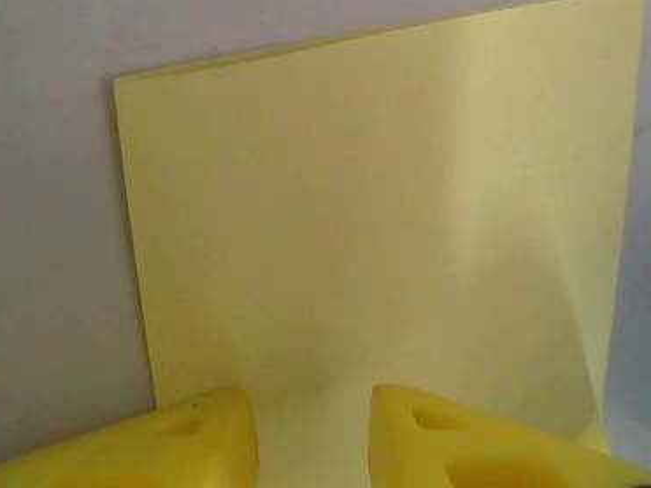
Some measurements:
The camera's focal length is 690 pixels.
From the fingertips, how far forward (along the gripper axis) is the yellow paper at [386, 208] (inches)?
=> 0.7 in
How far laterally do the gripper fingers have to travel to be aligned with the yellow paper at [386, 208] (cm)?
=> right: 1.2 cm
